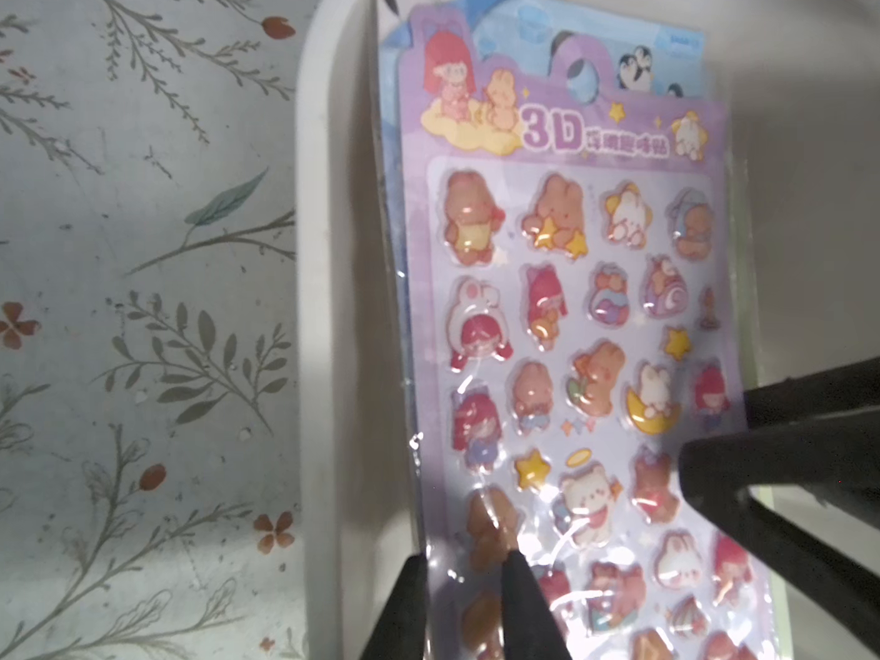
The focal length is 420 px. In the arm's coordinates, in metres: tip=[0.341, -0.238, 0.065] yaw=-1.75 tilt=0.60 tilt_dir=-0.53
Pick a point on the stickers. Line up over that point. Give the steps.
Stickers: at (572, 325)
Spot straight below the gripper: (463, 573)
Offset right in the image ≈ 0.027 m
Offset up in the image ≈ 0.054 m
Image right, in the arm's axes = (cos(yaw), sin(yaw)) = (cos(-1.75), sin(-1.75)) = (-0.178, -0.984)
Image up, in the arm's axes = (-sin(yaw), cos(yaw)) = (0.984, -0.178)
Move = offset right * image right + offset up * image up = 0.027 * (-0.178, -0.984) + 0.054 * (0.984, -0.178) = (0.048, -0.036) m
Target = tip + move = (0.341, -0.238) + (0.048, -0.036) = (0.389, -0.274) m
Distance to move = sqrt(0.048^2 + (-0.036)^2) = 0.060 m
Lined up to begin with (within 0.02 m)? 0.060 >= 0.02, so no
